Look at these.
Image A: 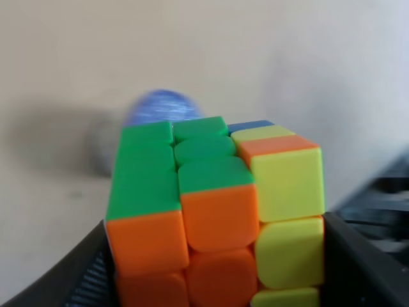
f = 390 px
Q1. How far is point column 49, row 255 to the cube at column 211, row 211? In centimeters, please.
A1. Roughly 28.9 cm.

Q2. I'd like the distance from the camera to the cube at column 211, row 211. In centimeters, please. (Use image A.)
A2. Roughly 10.1 cm.

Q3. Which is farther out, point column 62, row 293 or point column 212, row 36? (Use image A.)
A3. Point column 212, row 36.

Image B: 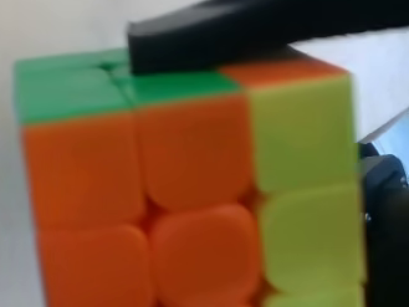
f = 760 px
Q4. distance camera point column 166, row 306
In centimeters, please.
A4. Roughly 14.1 cm.

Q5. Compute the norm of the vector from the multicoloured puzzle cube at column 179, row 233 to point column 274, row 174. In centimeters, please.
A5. Roughly 2.0 cm.

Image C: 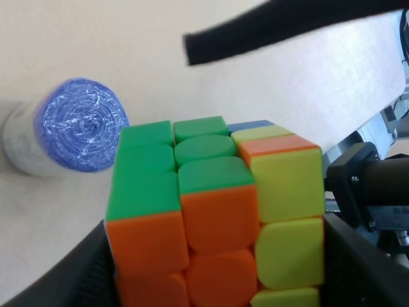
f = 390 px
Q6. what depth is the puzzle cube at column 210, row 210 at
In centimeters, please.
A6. Roughly 9.6 cm.

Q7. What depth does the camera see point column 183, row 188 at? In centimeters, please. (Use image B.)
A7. Roughly 13.4 cm.

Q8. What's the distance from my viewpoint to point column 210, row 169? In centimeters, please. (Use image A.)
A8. Roughly 10.9 cm.

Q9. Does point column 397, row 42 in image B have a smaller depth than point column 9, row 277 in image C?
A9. No.

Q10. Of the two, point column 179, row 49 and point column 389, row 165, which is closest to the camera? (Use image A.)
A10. Point column 179, row 49.

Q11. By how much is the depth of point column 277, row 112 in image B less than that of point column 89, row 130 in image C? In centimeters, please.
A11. 13.0 cm.

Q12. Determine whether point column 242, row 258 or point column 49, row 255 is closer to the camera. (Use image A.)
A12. Point column 242, row 258.

